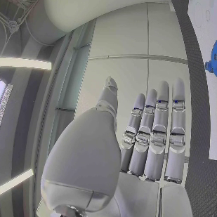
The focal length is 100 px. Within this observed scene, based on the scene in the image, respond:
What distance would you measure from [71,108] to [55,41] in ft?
4.296

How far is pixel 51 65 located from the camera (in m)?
1.631

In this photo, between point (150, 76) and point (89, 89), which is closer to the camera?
point (150, 76)

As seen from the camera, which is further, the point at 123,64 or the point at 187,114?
the point at 123,64

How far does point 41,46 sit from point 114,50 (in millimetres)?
1690

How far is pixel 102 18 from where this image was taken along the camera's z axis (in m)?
1.582

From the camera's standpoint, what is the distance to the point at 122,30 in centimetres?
130.2

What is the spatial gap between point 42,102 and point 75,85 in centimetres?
64.7

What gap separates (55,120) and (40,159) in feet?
2.190

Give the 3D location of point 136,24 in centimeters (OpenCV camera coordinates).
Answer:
(40.5, -101.5, 122.3)

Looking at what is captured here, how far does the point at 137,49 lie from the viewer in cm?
113.1

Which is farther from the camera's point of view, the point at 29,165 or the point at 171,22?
the point at 29,165

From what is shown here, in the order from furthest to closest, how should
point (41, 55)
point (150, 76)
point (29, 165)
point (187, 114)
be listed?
1. point (41, 55)
2. point (29, 165)
3. point (150, 76)
4. point (187, 114)

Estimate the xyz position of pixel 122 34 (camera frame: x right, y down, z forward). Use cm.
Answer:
(20.7, -90.0, 128.8)

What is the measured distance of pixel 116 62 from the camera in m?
1.230

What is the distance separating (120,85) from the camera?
1.133 metres

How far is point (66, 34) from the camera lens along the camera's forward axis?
5.640 feet

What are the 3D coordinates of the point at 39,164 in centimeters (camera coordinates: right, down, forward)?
(-130.3, 81.1, 141.1)

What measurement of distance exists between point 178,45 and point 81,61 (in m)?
1.569

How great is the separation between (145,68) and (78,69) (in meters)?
1.216

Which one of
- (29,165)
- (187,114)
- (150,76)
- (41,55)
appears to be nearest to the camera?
(187,114)

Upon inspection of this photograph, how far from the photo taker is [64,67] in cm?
178.1

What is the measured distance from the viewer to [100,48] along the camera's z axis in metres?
1.408
